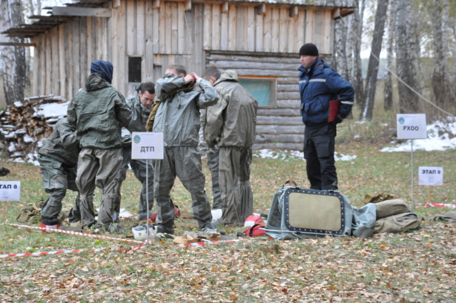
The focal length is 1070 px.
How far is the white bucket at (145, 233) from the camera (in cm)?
1214.8
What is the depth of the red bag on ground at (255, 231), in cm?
1270.3
